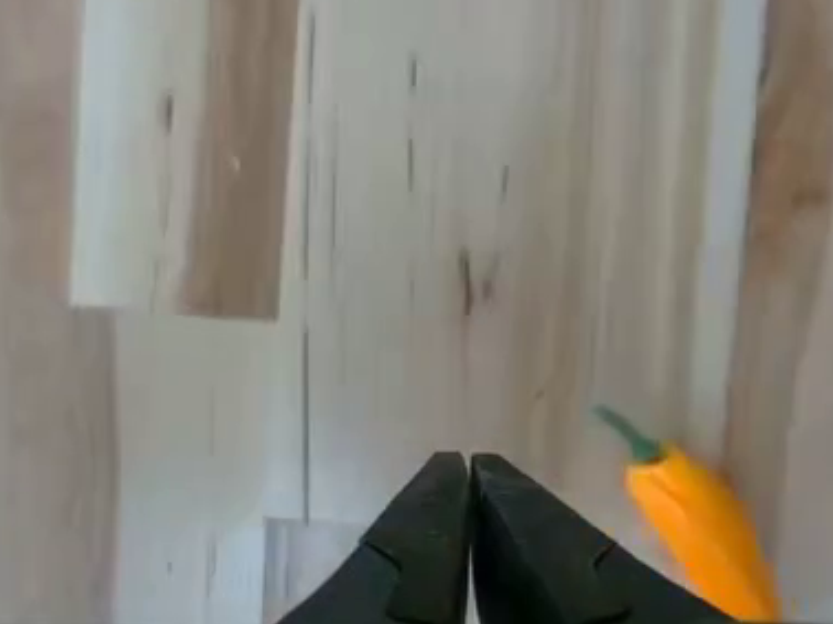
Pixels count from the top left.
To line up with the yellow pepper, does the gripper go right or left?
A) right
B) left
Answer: A) right
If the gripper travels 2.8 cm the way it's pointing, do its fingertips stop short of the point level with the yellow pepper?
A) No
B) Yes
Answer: A) No
